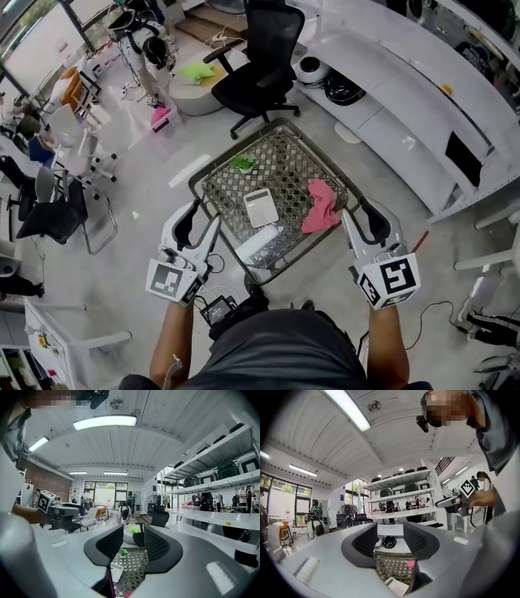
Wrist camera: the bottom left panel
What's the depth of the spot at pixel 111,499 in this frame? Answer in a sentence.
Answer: Relative to the camera, the spot at pixel 111,499 sits at a depth of 4.77 meters.
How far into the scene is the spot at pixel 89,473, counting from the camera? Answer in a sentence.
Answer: The z-distance from the camera to the spot at pixel 89,473 is 3.96 meters.
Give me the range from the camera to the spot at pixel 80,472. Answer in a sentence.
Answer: Seen from the camera, the spot at pixel 80,472 lies at a depth of 2.94 meters.
